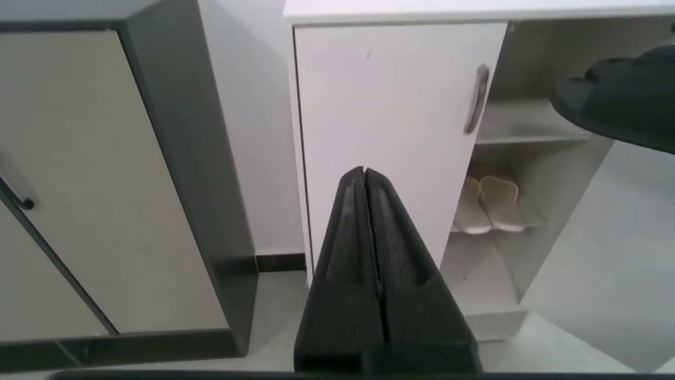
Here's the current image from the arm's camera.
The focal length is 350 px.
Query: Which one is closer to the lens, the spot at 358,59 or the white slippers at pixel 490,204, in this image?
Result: The spot at 358,59.
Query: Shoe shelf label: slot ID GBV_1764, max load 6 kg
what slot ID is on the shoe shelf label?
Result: The slot ID is GBV_1764.
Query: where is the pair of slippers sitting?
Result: The slippers are on a shelf inside the white cabinet.
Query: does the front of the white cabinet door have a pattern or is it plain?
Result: The door front is plain white with no pattern.
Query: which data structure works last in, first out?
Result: A stack
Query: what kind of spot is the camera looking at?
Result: It's an indoor area with cabinets standing on a light-coloured floor.
